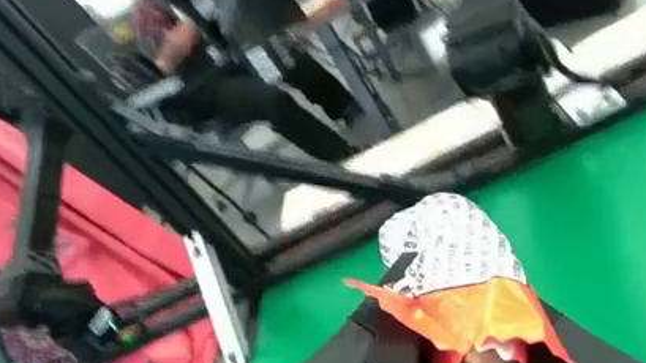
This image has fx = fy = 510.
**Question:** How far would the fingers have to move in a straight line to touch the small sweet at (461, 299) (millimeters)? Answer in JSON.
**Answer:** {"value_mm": 33}

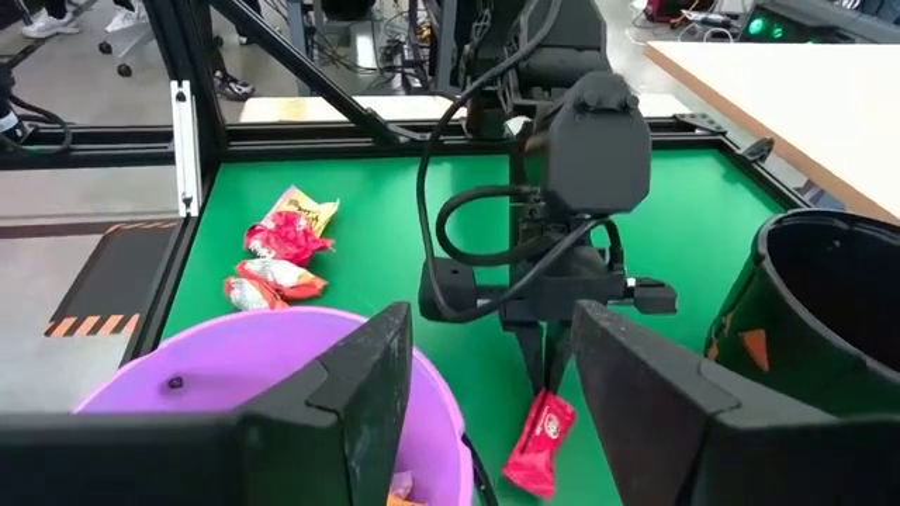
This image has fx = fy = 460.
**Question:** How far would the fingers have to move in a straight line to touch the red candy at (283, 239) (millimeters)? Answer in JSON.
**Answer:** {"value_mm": 383}

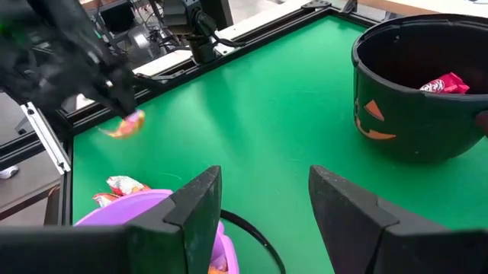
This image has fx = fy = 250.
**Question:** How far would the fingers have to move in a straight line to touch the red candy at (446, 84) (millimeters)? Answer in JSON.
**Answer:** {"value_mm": 365}

